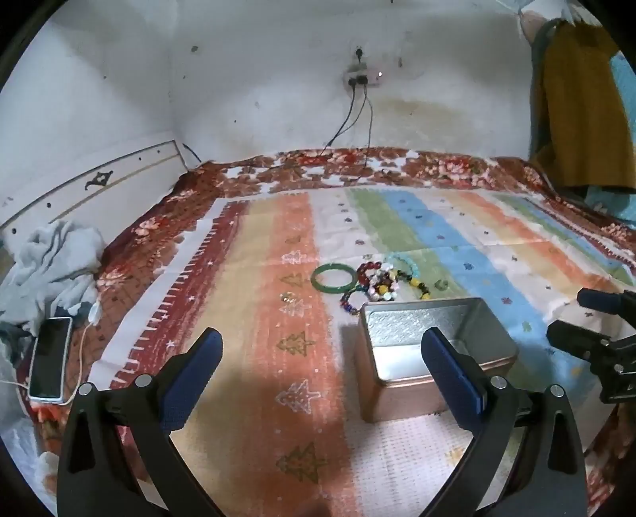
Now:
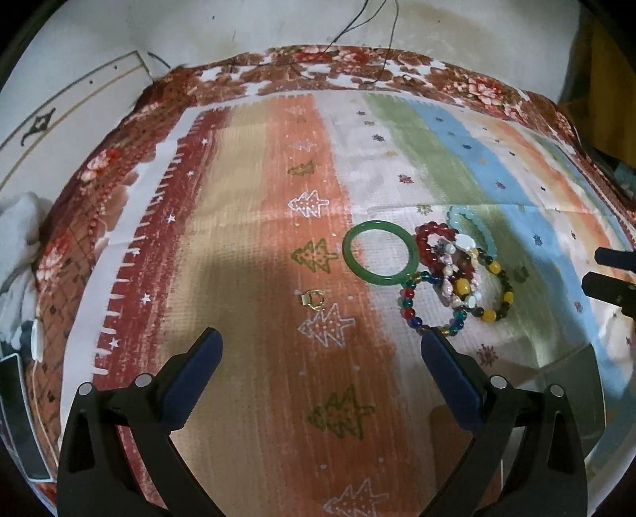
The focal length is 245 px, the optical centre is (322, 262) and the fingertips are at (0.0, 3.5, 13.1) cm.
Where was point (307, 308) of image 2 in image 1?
[285, 301]
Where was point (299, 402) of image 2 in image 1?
[273, 337]
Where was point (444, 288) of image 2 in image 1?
[369, 290]
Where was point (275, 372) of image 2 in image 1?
[262, 327]
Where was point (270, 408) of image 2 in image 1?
[256, 341]
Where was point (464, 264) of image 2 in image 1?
[384, 278]
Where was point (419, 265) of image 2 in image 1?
[357, 283]
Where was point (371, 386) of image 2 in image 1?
[315, 332]
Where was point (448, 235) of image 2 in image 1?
[379, 267]
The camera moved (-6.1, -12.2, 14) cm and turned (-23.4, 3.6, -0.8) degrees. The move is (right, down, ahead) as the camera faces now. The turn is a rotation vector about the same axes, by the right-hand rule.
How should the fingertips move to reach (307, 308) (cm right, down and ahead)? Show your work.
Same point in image 1: (285, 301)
Lens distortion: small
Corrected for the turn = (285, 301) rotated by (23.4, -3.6, 0.8) degrees = (268, 198)
Parallax in y = 198 - 308 = -110 px
Pixels from centre = 198 - 262 = -64 px
Depth = (focal length * move down - pixels from centre * move ahead) / parallax = (245 * (-12.2) - (-64) * 14) / (-110) = (-2989 - (-896)) / (-110) = -2093 / (-110) = 19.0 cm
Right of the camera = (x - centre x) * depth / focal length = (307 - 322) * 19.0 / 245 = -1.2 cm
Down from the camera = (y - centre y) * depth / focal length = (308 - 262) * 19.0 / 245 = 3.6 cm
Offset = (right, down, depth) - fingertips = (-1.2, 3.6, 19.0) - (0.0, 3.5, 13.1) = (-1.2, 0.1, 5.9) cm
Between the fingers? no
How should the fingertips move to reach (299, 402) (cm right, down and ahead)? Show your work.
Same point in image 1: (273, 337)
Lens distortion: large, but it mostly cancels out here
Corrected for the turn = (273, 337) rotated by (23.4, -3.6, 0.8) degrees = (258, 234)
Parallax in y = 234 - 402 = -168 px
Pixels from centre = 234 - 262 = -28 px
Depth = (focal length * move down - pixels from centre * move ahead) / parallax = (245 * (-12.2) - (-28) * 14) / (-168) = (-2989 - (-392)) / (-168) = -2597 / (-168) = 15.5 cm
Right of the camera: about -1.6 cm
Down from the camera: about 10.0 cm
Offset = (right, down, depth) - fingertips = (-1.6, 10.0, 15.5) - (0.0, 3.5, 13.1) = (-1.6, 6.5, 2.4) cm
Between the fingers? no
